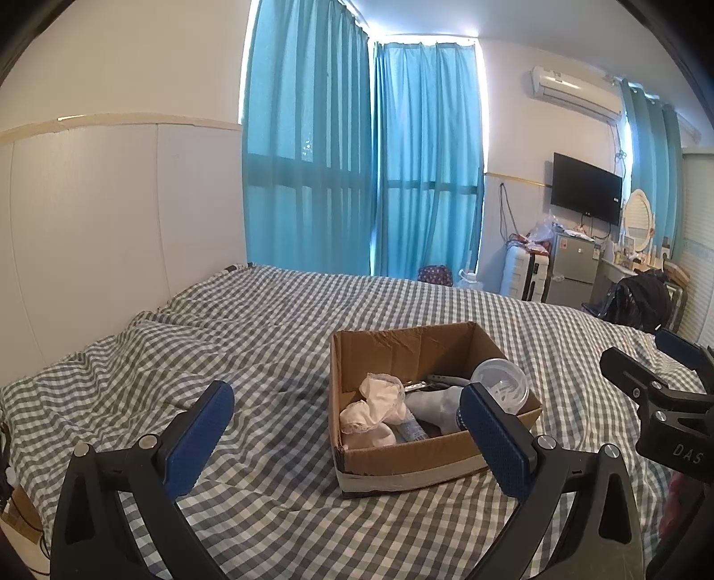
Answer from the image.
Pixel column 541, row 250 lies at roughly 1.49 metres from the camera.
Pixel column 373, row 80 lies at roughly 1.75 metres from the camera.
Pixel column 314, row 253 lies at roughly 1.41 metres from the camera.
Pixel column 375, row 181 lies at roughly 2.12 metres from the camera.
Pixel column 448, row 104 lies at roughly 1.71 metres from the camera.
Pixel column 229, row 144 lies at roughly 0.69 metres from the camera.
